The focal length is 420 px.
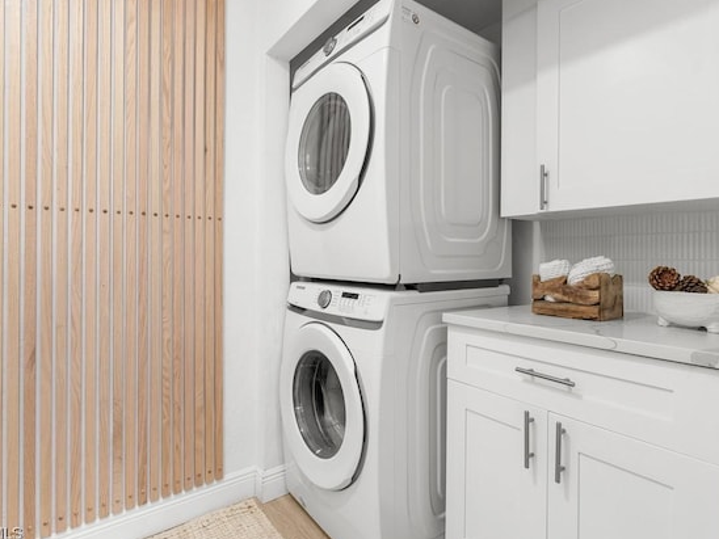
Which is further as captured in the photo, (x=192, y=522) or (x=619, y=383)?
(x=192, y=522)

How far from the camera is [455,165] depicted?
5.31ft

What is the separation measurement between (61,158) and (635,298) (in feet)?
7.00

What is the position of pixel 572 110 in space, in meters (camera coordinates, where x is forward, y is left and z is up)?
(1.40, -0.70, 0.52)

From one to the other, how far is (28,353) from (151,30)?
130 centimetres

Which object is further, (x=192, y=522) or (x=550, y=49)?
(x=192, y=522)

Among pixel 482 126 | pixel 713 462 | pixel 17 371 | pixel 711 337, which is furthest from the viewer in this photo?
pixel 482 126

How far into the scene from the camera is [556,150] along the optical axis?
4.76 ft

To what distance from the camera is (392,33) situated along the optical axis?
1417mm

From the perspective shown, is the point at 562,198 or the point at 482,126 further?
the point at 482,126

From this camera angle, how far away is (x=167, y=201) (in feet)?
5.68

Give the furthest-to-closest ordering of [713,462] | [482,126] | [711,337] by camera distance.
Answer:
1. [482,126]
2. [711,337]
3. [713,462]

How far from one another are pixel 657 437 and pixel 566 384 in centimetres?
22

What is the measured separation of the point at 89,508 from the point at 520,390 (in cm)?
161

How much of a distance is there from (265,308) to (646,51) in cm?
168

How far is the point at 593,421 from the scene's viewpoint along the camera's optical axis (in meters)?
1.08

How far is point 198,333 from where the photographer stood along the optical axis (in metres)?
1.82

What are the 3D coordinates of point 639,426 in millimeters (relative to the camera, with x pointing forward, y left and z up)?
(995, -648, -365)

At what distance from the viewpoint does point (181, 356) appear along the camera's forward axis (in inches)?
69.7

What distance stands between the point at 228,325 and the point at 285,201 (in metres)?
0.64

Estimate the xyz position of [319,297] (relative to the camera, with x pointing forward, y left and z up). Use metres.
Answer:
(1.71, 0.16, -0.11)

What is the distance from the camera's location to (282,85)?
2041 mm

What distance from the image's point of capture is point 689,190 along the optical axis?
3.79ft
